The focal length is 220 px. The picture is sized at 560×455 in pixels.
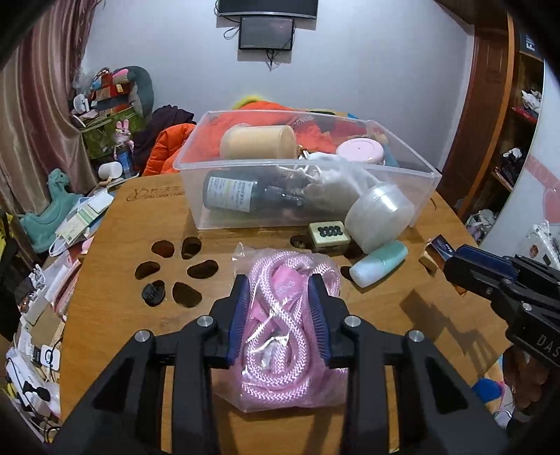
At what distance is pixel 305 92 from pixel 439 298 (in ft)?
5.878

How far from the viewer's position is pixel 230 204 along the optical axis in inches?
7.19

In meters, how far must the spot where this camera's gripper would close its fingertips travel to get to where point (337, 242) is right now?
0.077

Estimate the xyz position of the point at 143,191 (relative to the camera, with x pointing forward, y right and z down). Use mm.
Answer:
(237, -178, -45)

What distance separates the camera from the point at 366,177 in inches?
7.06

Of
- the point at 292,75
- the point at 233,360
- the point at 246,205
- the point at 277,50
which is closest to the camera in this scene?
the point at 233,360

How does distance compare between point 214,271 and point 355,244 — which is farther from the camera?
point 355,244

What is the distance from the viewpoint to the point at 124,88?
3.522 ft

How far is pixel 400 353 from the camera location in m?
0.061

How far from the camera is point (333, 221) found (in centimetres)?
21.5

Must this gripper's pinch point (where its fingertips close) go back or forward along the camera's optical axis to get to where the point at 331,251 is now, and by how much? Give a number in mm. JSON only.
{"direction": "forward", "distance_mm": 63}

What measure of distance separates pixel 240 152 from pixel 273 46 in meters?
1.590

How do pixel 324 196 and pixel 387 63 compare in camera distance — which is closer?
pixel 324 196

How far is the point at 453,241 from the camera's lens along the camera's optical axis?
22.6 cm

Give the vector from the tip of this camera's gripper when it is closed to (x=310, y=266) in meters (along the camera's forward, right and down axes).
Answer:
(0.012, 0.021, -0.007)

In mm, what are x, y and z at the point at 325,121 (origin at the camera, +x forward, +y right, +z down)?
(283, 65, -152)

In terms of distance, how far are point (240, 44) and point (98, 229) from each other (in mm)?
1651

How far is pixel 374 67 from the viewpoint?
4.369ft

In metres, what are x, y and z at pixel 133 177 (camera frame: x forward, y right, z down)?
(0.782, -0.658, -0.217)

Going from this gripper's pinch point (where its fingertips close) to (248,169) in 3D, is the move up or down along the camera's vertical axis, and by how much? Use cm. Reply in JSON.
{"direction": "up", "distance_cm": 7.7}

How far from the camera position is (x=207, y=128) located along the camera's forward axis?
0.797 ft

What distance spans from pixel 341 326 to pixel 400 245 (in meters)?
0.149

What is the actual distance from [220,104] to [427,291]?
183.0cm

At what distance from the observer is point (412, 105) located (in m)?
1.557

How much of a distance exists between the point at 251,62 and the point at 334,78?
682mm

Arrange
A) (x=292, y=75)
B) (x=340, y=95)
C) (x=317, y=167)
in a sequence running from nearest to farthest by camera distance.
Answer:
(x=317, y=167)
(x=292, y=75)
(x=340, y=95)

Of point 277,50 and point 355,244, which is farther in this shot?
point 277,50
